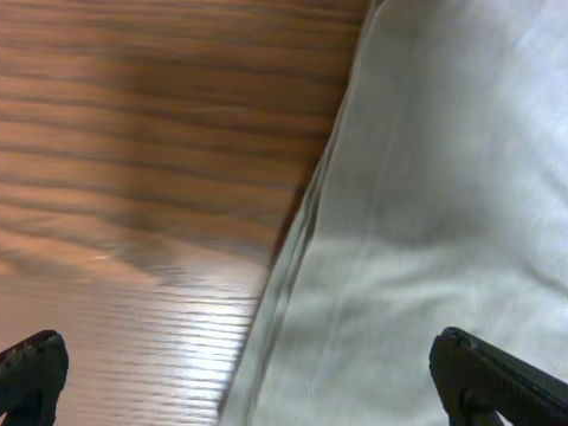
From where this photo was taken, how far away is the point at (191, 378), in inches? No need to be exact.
6
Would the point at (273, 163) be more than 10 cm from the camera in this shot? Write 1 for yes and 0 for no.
1
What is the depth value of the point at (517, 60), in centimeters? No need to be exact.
14
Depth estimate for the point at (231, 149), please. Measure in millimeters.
144
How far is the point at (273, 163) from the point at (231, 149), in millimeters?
17
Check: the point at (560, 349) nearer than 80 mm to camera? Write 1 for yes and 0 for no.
0
